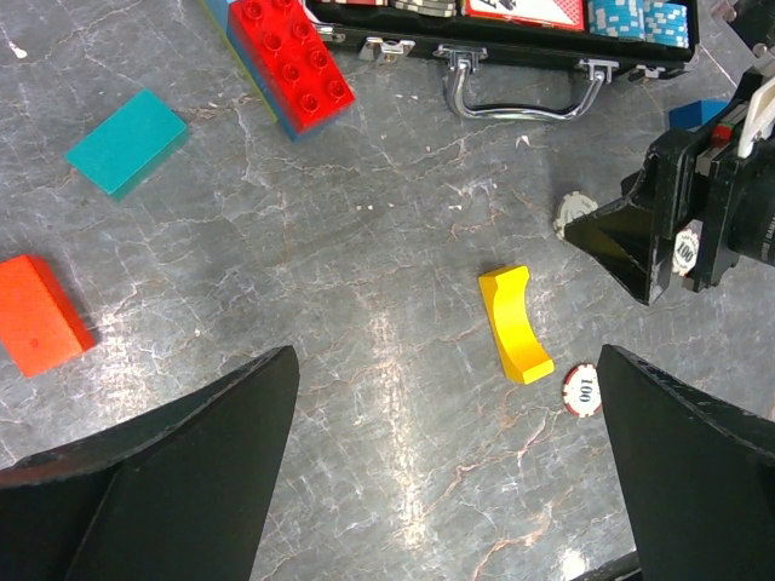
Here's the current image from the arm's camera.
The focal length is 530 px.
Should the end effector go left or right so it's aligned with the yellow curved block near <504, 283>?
right
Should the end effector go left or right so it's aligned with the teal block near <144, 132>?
left
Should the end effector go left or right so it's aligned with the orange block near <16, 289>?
left
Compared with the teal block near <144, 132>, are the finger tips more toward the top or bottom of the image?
bottom
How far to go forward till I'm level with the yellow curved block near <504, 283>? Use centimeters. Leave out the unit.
14
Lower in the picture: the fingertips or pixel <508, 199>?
the fingertips
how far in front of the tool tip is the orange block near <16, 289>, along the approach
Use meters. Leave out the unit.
0.07
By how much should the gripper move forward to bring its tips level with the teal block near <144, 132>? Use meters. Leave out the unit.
0.14
